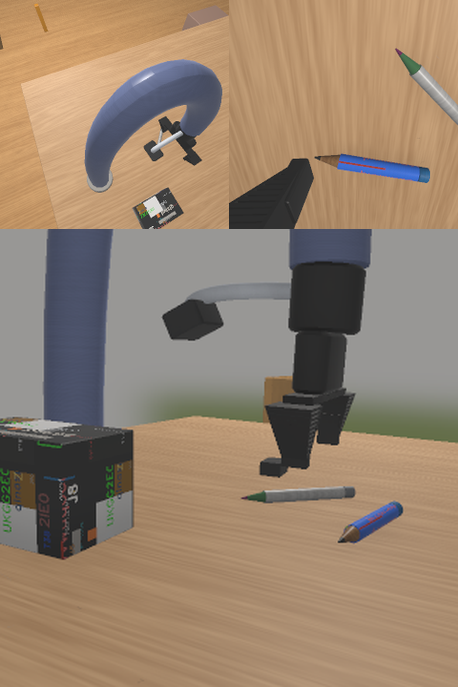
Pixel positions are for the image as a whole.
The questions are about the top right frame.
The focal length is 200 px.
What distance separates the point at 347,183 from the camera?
0.244m

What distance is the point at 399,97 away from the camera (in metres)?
0.169

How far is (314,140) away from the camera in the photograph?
21.5 cm

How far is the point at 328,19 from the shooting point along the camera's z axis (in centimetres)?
14.5

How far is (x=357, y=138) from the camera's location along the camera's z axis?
204 millimetres

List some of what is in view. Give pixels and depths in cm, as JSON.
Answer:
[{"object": "marker", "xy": [442, 98], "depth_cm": 14.8}]

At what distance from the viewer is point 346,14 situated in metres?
0.140
